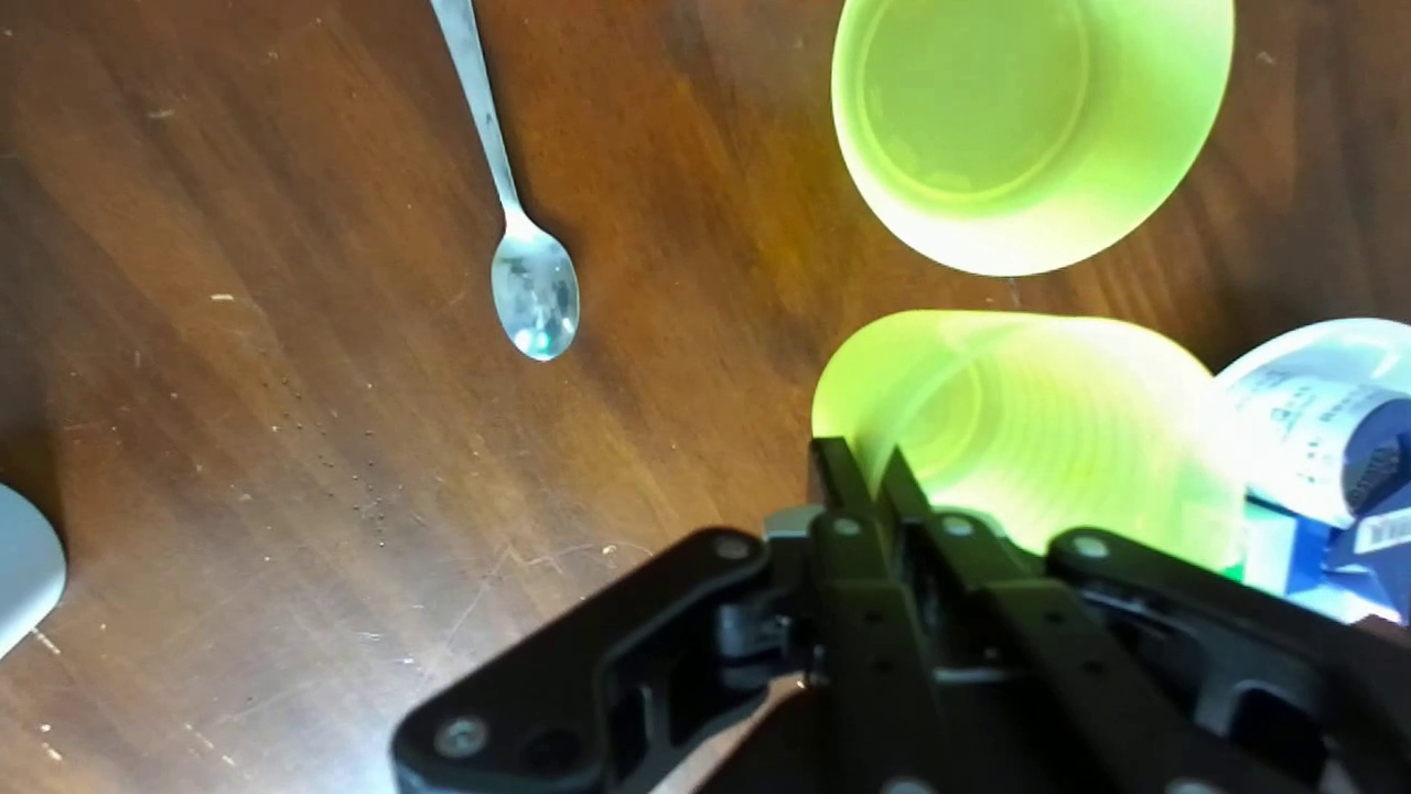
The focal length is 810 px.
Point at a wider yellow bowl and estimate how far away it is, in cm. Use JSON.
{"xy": [1026, 108], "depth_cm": 28.2}
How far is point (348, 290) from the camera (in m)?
0.285
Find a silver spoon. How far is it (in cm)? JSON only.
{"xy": [531, 268], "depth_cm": 27.2}
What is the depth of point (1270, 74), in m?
0.289
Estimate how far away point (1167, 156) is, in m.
0.254
